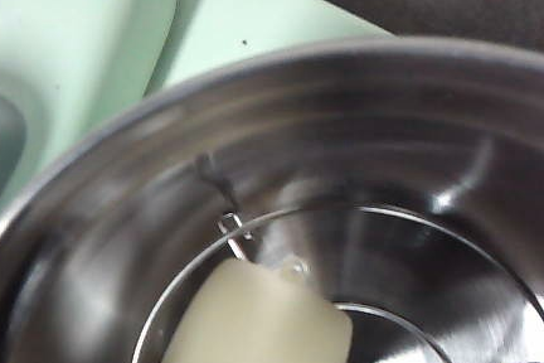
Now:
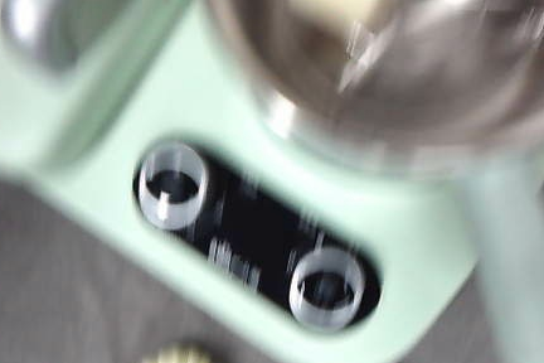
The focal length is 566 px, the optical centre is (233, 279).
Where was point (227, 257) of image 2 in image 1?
out of view
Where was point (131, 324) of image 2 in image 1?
out of view
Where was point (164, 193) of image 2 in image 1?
out of view
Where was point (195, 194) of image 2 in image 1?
out of view
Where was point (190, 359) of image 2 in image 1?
out of view
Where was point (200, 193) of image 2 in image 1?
out of view
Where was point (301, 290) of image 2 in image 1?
out of view
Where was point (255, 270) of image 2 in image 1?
out of view
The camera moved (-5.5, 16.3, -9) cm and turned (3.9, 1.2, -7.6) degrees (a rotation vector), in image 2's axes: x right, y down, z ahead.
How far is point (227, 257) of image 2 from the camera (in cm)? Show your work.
Same point in image 1: out of view, so can't triangulate
Estimated depth ≈ 28.1 cm
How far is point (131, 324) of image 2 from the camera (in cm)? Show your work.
Same point in image 1: out of view, so can't triangulate
Estimated depth ≈ 35.0 cm
